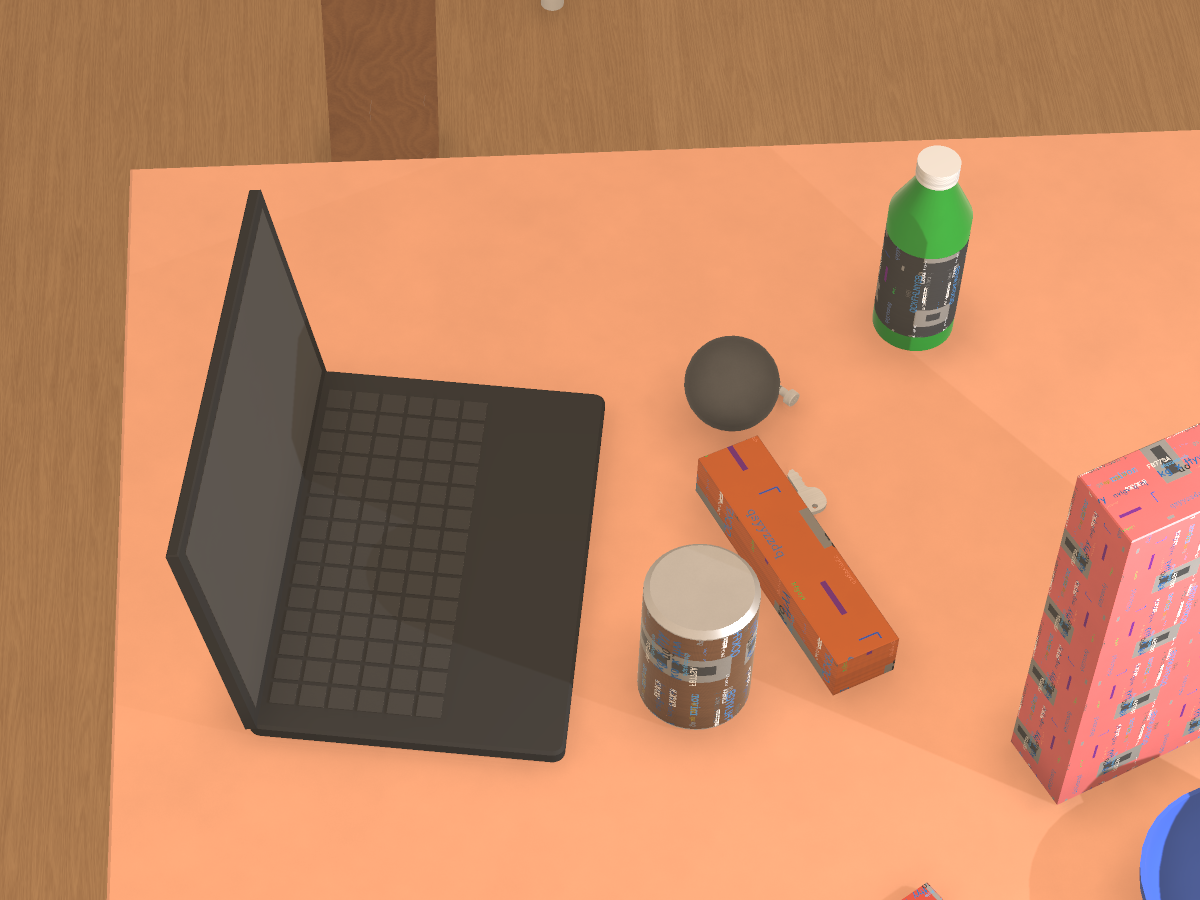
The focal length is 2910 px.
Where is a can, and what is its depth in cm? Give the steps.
Location: (698, 636)
Opposite edges: (640, 632), (755, 640)
Size in the image = √((755 - 640)² + (640 - 632)²) = 115 px
Physical size ≈ 7.3 cm
Distance = focal length × physical size / size in the image = 2910 × 7.3 / 115 = 184.7 cm
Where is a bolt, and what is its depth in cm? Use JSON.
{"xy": [789, 396], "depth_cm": 204.5}
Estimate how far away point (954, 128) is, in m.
3.409
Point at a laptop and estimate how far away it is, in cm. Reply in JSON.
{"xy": [381, 537], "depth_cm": 195.6}
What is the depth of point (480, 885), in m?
1.807
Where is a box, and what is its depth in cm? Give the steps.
Location: (796, 565)
Opposite edges: (720, 450), (873, 677)
Size in the image = √((873 - 720)² + (677 - 450)²) = 274 px
Physical size ≈ 19.3 cm
Distance = focal length × physical size / size in the image = 2910 × 19.3 / 274 = 205.0 cm
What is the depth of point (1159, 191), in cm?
219.2
